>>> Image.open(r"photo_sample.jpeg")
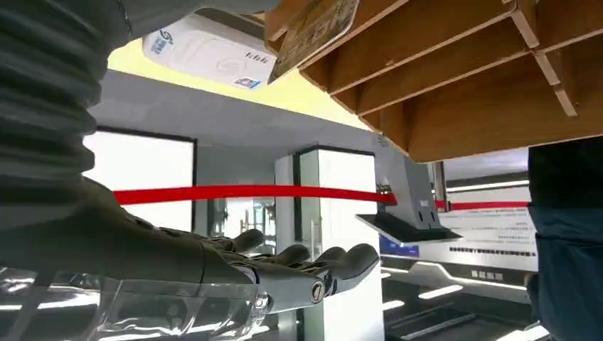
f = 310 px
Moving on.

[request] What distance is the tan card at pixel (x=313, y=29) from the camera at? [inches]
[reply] About 5.1 inches.
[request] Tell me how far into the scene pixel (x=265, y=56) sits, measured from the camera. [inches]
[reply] About 11.5 inches.
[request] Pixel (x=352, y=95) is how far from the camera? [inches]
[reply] About 8.4 inches.
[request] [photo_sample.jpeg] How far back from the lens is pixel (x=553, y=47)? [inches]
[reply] About 5.1 inches.
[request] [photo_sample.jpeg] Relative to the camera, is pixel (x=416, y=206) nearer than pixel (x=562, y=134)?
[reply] No.
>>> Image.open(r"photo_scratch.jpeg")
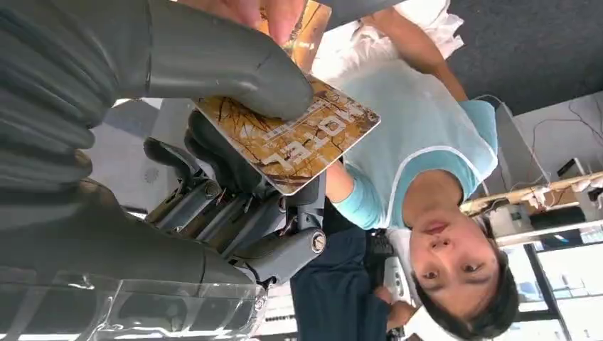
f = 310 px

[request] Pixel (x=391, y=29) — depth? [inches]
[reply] About 30.6 inches.
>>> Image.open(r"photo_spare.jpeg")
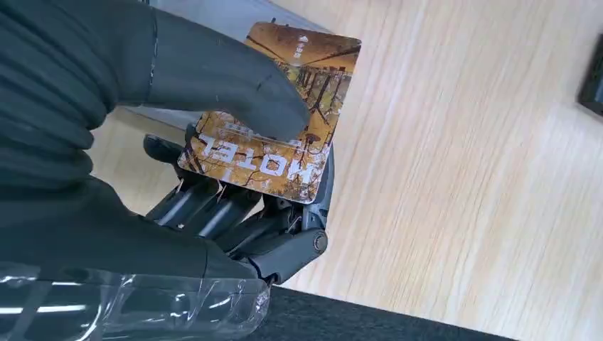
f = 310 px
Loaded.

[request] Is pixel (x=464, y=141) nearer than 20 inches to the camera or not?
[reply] Yes.
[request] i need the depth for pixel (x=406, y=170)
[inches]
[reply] About 9.2 inches.
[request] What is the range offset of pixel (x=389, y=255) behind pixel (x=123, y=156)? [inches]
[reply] About 2.4 inches.
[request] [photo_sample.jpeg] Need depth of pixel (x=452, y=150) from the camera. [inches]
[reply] About 8.5 inches.
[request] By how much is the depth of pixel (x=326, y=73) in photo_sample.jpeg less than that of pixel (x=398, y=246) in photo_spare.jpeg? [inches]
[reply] 1.5 inches.
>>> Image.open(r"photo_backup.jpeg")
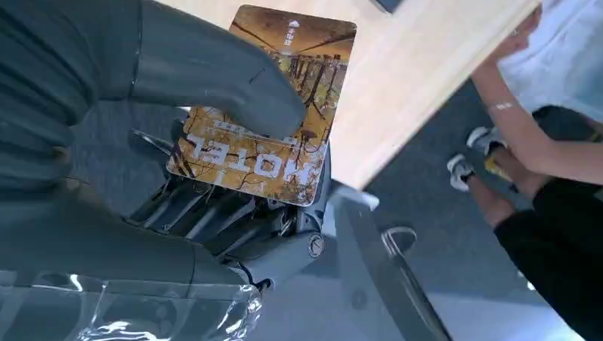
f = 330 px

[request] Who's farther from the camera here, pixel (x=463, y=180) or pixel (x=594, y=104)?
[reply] Pixel (x=463, y=180).
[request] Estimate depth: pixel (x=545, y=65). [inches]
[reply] About 28.4 inches.
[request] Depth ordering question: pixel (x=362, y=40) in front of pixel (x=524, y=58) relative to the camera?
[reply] Yes.
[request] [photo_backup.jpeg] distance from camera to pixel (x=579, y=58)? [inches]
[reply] About 27.5 inches.
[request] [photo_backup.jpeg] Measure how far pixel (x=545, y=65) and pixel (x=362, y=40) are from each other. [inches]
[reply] About 22.7 inches.
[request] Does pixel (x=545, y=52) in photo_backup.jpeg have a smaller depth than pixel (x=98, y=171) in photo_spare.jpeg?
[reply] No.
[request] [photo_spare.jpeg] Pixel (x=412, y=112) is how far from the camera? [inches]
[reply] About 9.1 inches.
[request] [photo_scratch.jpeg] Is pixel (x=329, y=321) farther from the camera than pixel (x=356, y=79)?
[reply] Yes.
